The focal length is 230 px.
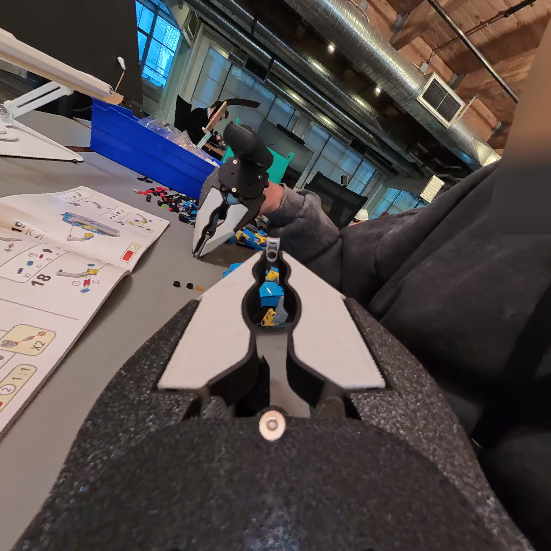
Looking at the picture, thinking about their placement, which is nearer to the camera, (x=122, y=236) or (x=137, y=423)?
(x=137, y=423)

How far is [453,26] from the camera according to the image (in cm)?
228.8

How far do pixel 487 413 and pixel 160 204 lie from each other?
545 millimetres

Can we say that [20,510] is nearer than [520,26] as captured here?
Yes

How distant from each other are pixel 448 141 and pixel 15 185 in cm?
501.1

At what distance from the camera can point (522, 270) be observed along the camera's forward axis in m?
0.21

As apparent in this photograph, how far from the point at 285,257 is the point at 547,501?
0.24m

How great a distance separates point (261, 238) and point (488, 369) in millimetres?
493

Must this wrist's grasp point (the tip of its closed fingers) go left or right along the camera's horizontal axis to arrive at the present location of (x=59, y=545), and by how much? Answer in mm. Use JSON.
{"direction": "left", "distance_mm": 34}

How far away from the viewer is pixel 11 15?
0.26 metres

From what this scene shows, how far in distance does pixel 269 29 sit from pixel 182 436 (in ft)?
20.61

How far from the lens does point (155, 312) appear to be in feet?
0.73

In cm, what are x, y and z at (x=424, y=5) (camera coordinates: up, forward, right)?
(325.4, 279.0, 180.3)

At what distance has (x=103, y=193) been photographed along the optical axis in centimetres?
37.5

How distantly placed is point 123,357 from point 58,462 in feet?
0.22

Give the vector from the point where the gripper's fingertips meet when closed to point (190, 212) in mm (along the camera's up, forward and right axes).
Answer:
(124, 352, -184)

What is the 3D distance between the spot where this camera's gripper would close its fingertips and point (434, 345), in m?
0.21

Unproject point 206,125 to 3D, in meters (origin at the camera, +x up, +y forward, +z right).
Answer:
(0.969, 1.492, -0.447)

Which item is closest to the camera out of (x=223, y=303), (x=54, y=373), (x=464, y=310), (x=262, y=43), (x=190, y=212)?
(x=223, y=303)

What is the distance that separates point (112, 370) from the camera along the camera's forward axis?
0.16 meters

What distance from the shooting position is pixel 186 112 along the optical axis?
298.7 centimetres

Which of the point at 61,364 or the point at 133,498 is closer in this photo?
the point at 133,498

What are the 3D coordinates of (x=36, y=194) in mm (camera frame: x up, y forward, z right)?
(92, 263, -272)

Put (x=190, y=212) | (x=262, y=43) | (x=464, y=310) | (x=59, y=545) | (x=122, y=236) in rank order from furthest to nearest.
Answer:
(x=262, y=43) → (x=190, y=212) → (x=122, y=236) → (x=464, y=310) → (x=59, y=545)

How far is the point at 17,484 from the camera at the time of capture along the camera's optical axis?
0.10 m

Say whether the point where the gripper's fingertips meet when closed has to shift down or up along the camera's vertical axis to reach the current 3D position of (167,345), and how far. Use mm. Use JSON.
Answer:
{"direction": "down", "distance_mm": 37}

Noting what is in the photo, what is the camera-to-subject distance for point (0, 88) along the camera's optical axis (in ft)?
8.60
